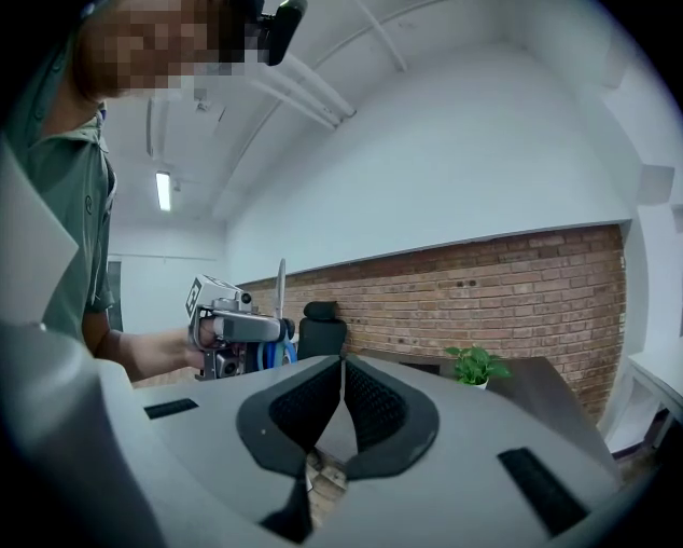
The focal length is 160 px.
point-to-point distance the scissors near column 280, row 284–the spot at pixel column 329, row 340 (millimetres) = 1099
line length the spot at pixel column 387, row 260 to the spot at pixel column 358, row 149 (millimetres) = 874
